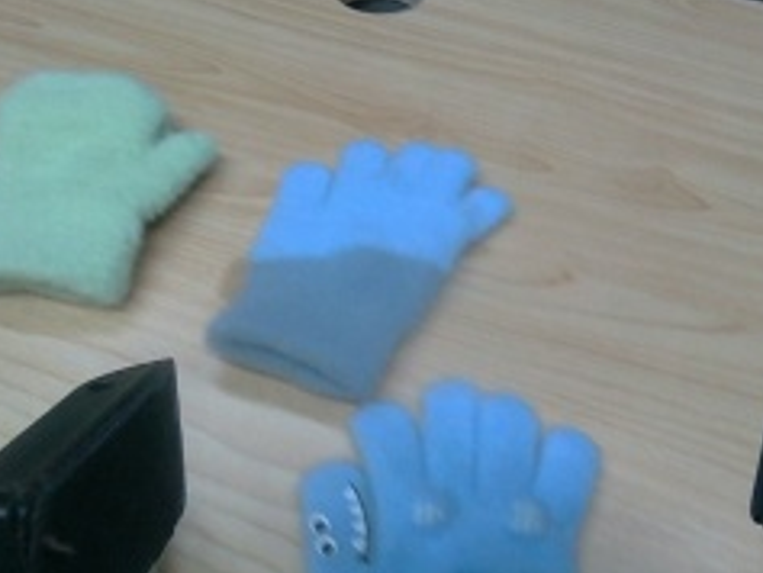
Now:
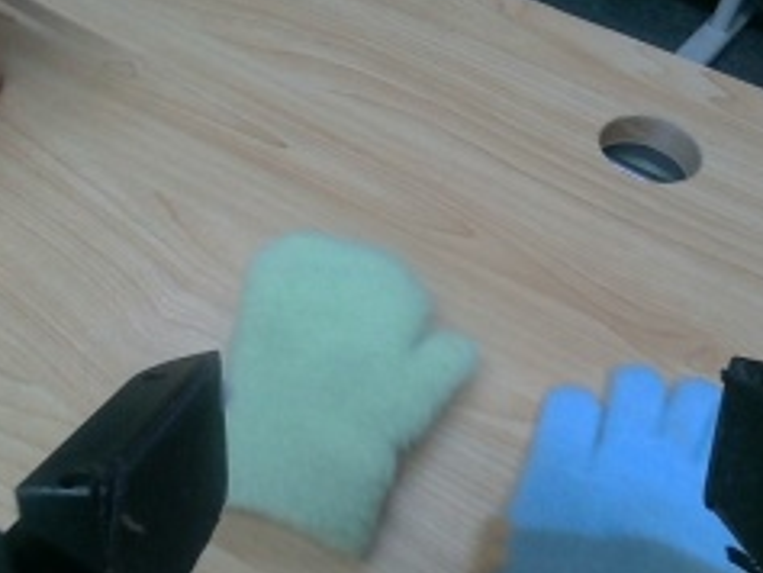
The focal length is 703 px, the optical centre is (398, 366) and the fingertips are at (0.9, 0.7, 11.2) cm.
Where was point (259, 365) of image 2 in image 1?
[12, 174]
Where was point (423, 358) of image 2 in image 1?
[164, 150]
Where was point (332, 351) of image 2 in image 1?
[77, 153]
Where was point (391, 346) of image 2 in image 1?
[132, 141]
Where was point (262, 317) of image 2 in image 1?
[12, 137]
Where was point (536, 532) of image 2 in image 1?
[273, 263]
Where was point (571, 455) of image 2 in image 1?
[302, 207]
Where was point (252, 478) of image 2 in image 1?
[6, 251]
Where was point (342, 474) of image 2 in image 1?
[90, 237]
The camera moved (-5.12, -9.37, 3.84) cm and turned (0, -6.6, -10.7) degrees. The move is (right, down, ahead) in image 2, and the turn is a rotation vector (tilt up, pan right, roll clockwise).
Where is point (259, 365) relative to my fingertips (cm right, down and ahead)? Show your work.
Same point in image 1: (12, 174)
Lens distortion: small
With the camera's turn undone = (12, 174) rotated by (0, 6.6, 10.7) degrees = (150, 126)
Shift in y = 126 − 365 = -239 px
Pixels from centre = 126 − 366 = -240 px
Depth = (focal length × move down − pixels from centre × move ahead) / shift = (703 × (-9.37) − (-240) × 3.84) / (-239) = (-6587.11 − (-921.6)) / (-239) = -5665.51 / (-239) = 23.7 cm
Right of the camera = (x − centre x) × depth / focal length = (259 − 398) × 23.7 / 703 = -4.7 cm
Down from the camera = (y − centre y) × depth / focal length = (365 − 366) × 23.7 / 703 = 0.0 cm
From the fingertips = (right, down, depth) − fingertips = (-4.7, 0.0, 23.7) − (0.9, 0.7, 11.2) = (-5.6, -0.7, 12.5) cm
Between the fingers? no
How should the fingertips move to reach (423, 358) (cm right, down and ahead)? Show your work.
Same point in image 1: (164, 150)
Lens distortion: small
With the camera's turn undone = (164, 150) rotated by (0, 6.6, 10.7) degrees = (293, 125)
Shift in y = 125 − 358 = -233 px
Pixels from centre = 125 − 366 = -241 px
Depth = (focal length × move down − pixels from centre × move ahead) / shift = (703 × (-9.37) − (-241) × 3.84) / (-233) = (-6587.11 − (-925.44)) / (-233) = -5661.67 / (-233) = 24.3 cm
Right of the camera = (x − centre x) × depth / focal length = (423 − 398) × 24.3 / 703 = 0.9 cm
Down from the camera = (y − centre y) × depth / focal length = (358 − 366) × 24.3 / 703 = -0.3 cm
From the fingertips = (right, down, depth) − fingertips = (0.9, -0.3, 24.3) − (0.9, 0.7, 11.2) = (0.0, -1.0, 13.1) cm
Between the fingers? no
